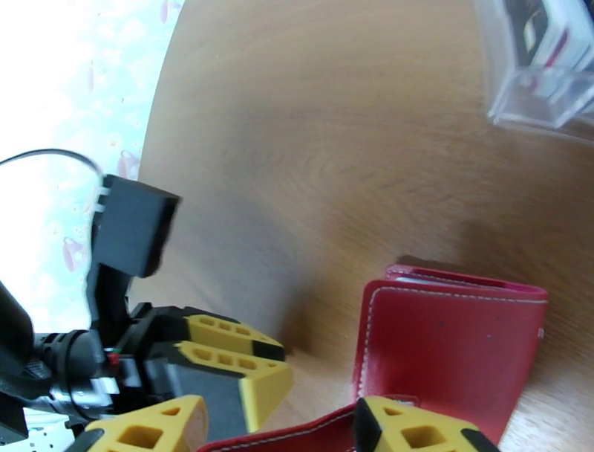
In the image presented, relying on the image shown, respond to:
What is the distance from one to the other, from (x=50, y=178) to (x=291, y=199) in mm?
451

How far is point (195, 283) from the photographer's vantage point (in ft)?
0.968

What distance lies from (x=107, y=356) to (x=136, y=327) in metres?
0.028

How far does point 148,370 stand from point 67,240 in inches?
17.92

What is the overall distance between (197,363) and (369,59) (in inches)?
7.22

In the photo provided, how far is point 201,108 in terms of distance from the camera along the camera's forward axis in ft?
0.955

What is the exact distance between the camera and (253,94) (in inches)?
8.94

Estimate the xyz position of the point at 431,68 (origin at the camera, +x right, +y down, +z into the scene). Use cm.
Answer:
(6.9, -8.7, 12.4)

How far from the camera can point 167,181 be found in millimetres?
350

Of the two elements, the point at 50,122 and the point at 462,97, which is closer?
the point at 462,97

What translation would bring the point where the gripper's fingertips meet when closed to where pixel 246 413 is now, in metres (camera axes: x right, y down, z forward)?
(-0.024, 0.031, 0.042)

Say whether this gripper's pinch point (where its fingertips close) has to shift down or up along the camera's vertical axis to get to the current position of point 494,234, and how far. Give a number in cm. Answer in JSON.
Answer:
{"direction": "up", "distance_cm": 5.3}

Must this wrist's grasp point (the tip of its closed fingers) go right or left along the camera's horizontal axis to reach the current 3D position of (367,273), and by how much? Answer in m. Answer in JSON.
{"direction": "right", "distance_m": 0.036}

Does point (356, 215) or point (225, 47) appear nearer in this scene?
point (356, 215)

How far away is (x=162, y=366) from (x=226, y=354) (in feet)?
0.106

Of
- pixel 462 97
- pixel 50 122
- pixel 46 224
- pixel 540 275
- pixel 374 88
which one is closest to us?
pixel 540 275

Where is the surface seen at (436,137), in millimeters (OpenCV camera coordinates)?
(67, -50, 128)

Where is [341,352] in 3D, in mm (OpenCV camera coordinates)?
(28, 61, 170)

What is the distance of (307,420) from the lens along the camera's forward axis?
189mm

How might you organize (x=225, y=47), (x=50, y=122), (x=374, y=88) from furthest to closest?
(x=50, y=122) → (x=225, y=47) → (x=374, y=88)

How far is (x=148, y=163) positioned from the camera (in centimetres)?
40.6

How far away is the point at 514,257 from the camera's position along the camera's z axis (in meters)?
0.104

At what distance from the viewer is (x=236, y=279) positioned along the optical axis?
0.243 meters

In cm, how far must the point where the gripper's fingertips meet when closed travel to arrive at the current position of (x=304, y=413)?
12.2

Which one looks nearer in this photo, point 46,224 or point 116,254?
point 116,254

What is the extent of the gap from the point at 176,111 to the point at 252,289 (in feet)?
0.832

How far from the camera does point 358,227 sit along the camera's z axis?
6.38 inches
